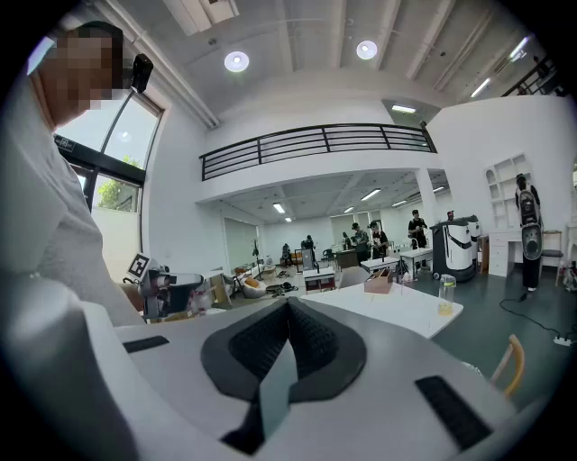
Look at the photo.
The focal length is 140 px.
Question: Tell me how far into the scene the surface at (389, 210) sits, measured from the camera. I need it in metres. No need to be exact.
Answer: Looks like 5.79 m.

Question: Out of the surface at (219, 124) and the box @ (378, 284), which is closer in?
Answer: I'd say the box @ (378, 284).

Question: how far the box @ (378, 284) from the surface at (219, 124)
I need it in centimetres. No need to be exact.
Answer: approx 490 cm

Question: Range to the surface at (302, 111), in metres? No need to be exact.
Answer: It's about 2.78 m away.

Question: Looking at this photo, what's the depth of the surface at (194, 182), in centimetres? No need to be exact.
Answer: Maybe 274 cm.

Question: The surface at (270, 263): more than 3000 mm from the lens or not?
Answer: yes

